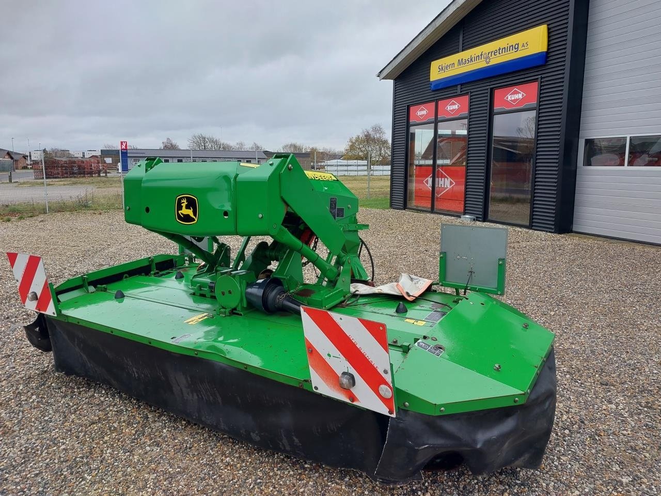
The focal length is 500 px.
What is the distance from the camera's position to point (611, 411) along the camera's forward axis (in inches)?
130

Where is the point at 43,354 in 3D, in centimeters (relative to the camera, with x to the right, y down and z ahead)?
(-245, 91, 422)

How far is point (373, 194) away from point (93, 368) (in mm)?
17957

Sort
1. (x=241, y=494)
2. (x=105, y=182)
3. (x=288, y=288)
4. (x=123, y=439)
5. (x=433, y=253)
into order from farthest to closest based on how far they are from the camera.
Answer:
(x=105, y=182), (x=433, y=253), (x=288, y=288), (x=123, y=439), (x=241, y=494)

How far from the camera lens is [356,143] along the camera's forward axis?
3853 centimetres

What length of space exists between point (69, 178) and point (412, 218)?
1260 centimetres

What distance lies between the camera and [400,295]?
11.8ft

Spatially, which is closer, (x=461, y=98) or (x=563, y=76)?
(x=563, y=76)

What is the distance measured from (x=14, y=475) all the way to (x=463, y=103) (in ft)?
36.3

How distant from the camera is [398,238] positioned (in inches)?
389

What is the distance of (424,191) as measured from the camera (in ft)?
43.5

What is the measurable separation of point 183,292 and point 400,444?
2.28 metres

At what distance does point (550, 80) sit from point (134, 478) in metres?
9.70

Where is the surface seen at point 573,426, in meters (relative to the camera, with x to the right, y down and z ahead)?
(1.53, 1.13, 3.13)

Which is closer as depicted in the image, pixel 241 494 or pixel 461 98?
pixel 241 494

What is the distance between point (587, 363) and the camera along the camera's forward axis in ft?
13.2

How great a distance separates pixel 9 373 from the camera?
12.7 feet

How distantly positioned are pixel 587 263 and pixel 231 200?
6424 mm

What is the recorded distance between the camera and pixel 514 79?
10250mm

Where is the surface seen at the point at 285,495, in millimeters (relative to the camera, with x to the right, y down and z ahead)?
(-228, 1249, 2502)

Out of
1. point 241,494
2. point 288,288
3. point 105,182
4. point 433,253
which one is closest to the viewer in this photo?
point 241,494

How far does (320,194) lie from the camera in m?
3.73

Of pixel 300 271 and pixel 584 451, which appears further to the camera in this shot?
pixel 300 271
